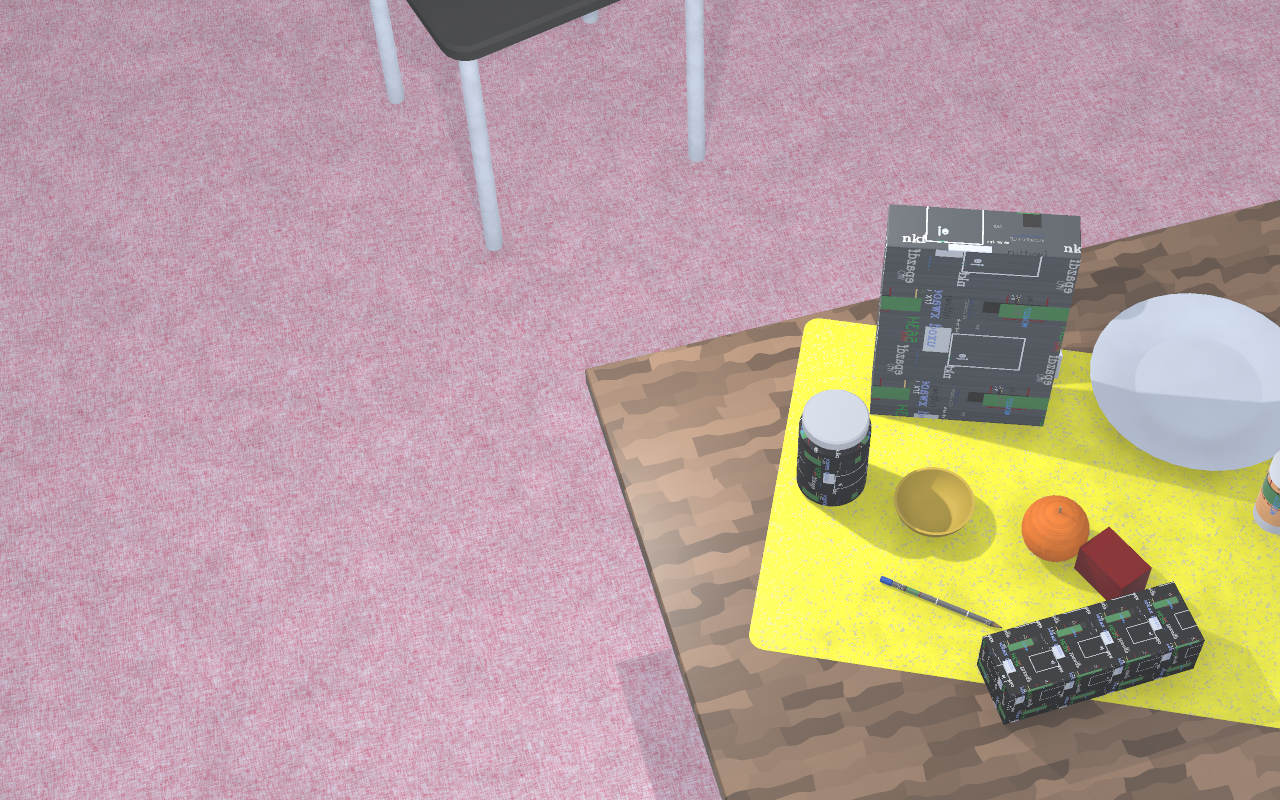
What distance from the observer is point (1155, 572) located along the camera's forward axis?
215.1 cm

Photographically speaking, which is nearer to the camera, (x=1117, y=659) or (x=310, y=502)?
(x=1117, y=659)

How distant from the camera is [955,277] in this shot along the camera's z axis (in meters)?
2.067

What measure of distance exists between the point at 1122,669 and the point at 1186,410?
37.1 centimetres

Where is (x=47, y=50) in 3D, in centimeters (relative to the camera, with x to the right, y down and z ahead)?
(-105.2, -62.1, 359.4)

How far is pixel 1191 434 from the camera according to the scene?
2.246 m

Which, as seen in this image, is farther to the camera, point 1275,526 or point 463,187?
point 463,187

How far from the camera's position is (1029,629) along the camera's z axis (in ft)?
6.715

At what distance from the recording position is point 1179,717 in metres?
2.054

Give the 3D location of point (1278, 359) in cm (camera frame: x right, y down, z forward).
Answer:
(72.3, -4.6, 229.1)

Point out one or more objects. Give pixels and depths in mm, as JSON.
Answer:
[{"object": "jar", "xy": [833, 447], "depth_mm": 2118}, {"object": "plate", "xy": [1192, 380], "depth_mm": 2288}]

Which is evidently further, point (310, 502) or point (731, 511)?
point (310, 502)

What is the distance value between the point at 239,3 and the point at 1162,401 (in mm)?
2028

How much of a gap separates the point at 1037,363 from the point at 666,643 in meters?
0.885

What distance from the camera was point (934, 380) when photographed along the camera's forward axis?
2.215m

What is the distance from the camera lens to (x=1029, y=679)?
2014 millimetres

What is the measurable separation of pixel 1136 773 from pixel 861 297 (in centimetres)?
131.4

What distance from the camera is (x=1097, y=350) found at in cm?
229.9
